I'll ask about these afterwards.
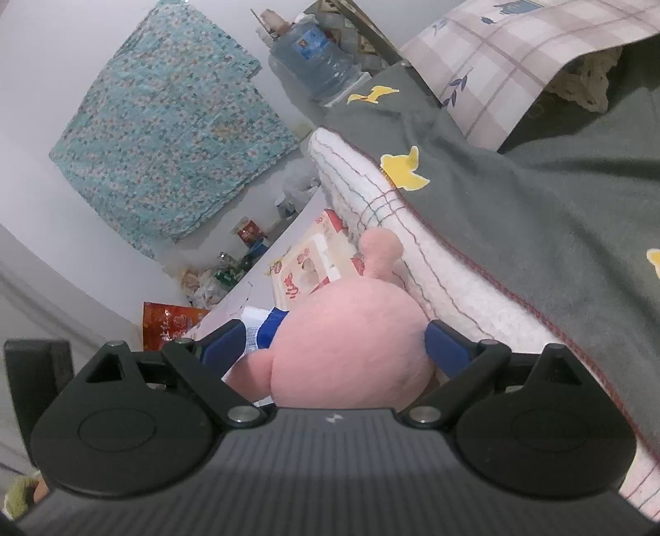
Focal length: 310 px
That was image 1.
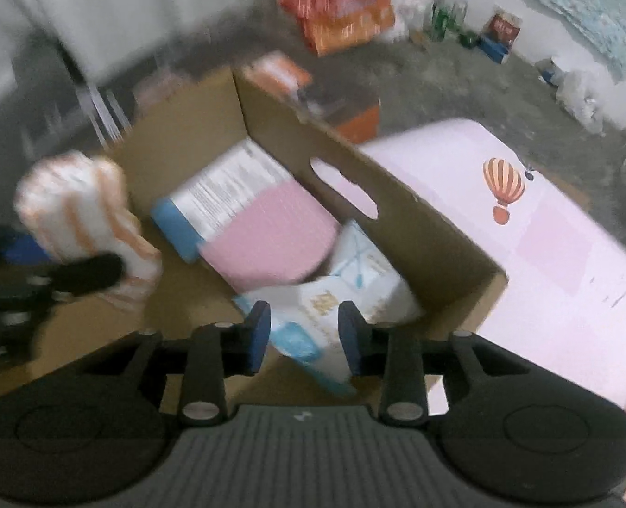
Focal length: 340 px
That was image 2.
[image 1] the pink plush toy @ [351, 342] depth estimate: 0.12 m.
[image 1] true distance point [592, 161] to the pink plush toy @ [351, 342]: 0.18 m.
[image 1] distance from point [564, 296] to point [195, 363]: 0.14 m.
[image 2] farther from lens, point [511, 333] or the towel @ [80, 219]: Point [511, 333].
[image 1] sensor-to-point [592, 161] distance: 0.14 m.
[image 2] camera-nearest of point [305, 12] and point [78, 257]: Point [78, 257].
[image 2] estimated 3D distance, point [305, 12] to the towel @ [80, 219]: 1.28 m.
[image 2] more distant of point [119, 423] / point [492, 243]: Point [492, 243].
